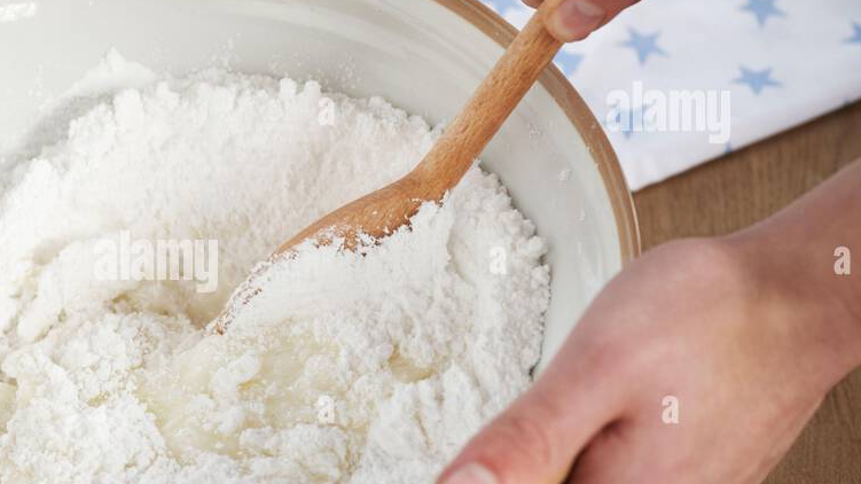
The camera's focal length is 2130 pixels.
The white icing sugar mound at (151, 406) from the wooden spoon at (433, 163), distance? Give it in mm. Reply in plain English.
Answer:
The white icing sugar mound at (151, 406) and the wooden spoon at (433, 163) are 109 mm apart.
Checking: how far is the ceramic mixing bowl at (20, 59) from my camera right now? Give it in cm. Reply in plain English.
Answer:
Measured from the camera, the ceramic mixing bowl at (20, 59) is 66.6 cm away.
